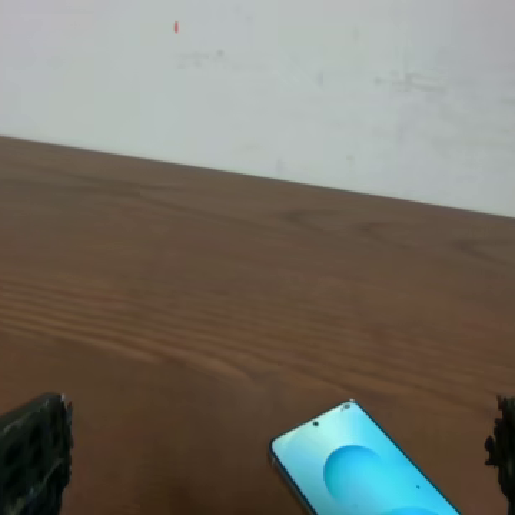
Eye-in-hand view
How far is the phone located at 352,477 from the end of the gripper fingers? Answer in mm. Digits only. 188
